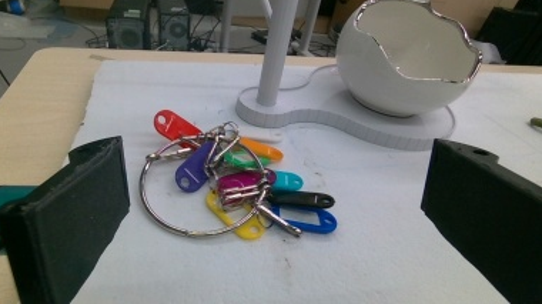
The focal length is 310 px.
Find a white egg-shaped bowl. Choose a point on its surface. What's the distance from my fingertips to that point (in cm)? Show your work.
Where the fingertips would meet: at (270, 153), depth ≈ 11.4 cm
White egg-shaped bowl: at (405, 62), depth ≈ 36.9 cm
Ahead = object depth − fingertip depth = 36.9 − 11.4 = 25.5 cm
Right of the fingertips ≈ 18.4 cm
Down from the fingertips ≈ -9.2 cm
Total distance = √(ahead² + right² + down²) = √(25.5² + 18.4² + (-9.2)²) = 32.8 cm
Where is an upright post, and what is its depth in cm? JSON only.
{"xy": [284, 26], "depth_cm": 27.0}
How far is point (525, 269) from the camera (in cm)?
6.4
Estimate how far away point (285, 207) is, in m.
0.22
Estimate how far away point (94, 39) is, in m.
2.02
